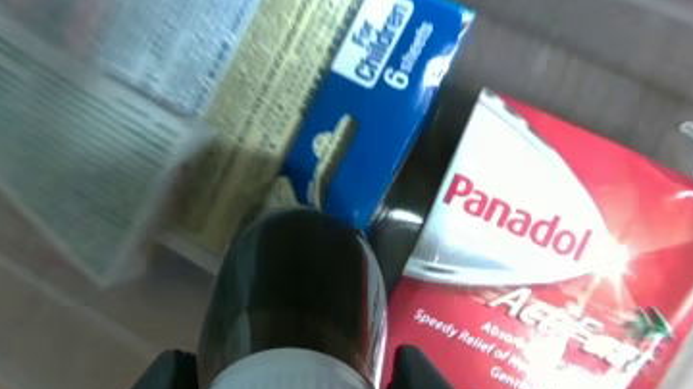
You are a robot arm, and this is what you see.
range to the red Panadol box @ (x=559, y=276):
16.5 centimeters
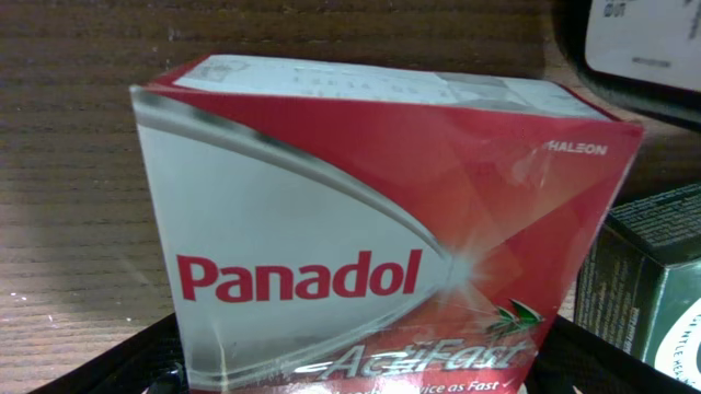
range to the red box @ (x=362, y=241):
5.5 centimeters
